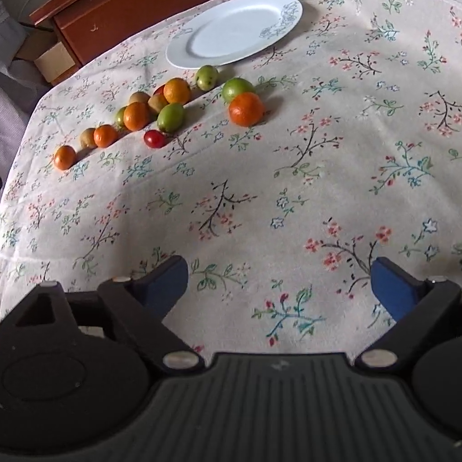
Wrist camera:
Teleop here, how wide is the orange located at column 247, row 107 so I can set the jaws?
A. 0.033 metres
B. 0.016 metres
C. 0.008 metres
A

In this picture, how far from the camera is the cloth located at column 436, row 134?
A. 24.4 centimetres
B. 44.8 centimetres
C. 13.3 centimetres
A

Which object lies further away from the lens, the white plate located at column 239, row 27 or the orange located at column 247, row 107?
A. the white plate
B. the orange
A

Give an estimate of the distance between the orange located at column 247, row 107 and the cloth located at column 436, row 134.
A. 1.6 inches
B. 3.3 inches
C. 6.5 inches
C

